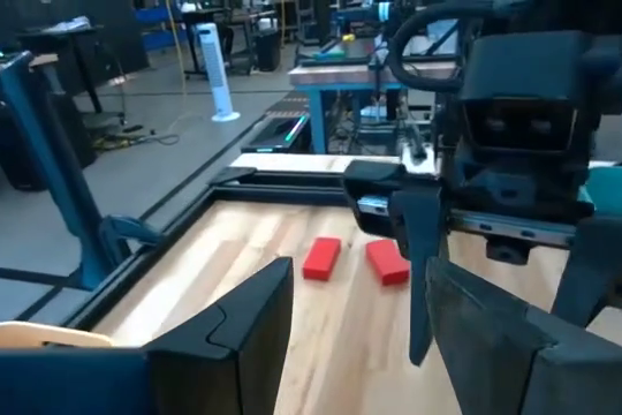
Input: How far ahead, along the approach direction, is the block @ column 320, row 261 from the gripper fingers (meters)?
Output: About 0.272m.
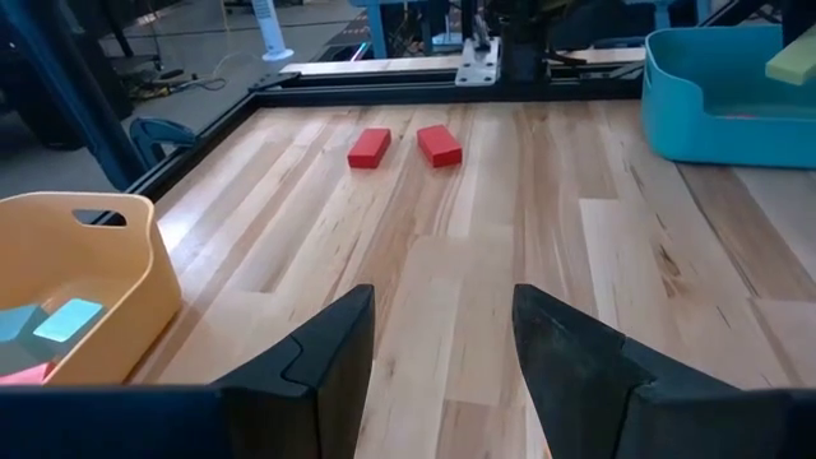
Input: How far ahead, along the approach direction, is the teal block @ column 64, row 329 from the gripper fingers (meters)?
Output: About 0.118m.
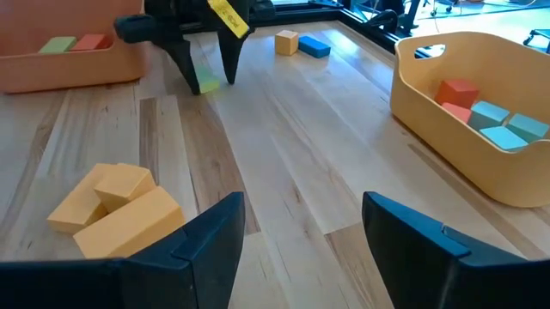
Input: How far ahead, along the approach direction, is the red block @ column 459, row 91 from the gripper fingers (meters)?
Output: About 0.236m.
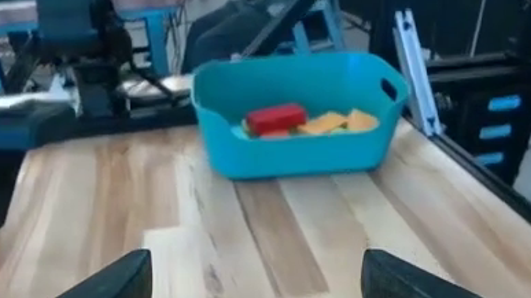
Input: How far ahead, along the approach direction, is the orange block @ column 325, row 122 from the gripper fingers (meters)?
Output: About 0.404m.
